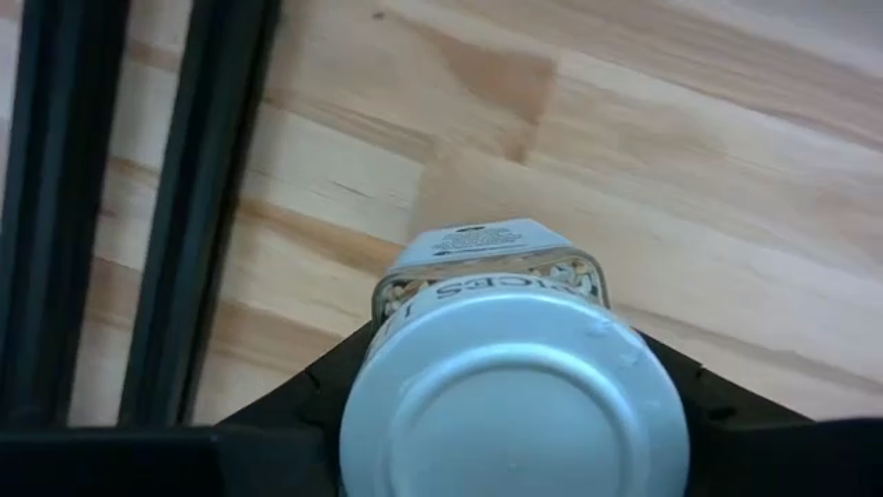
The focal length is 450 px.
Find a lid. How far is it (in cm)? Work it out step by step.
Location: (513, 402)
Opposite edges: (352, 391), (675, 391)
Apparent size = 675 - 352 = 323 px
True size ≈ 4.3 cm
Distance = focal length · true size / apparent size = 450 · 4.3 / 323 = 6.0 cm
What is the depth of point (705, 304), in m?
0.173
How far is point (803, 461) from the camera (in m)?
0.044
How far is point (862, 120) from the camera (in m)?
0.157
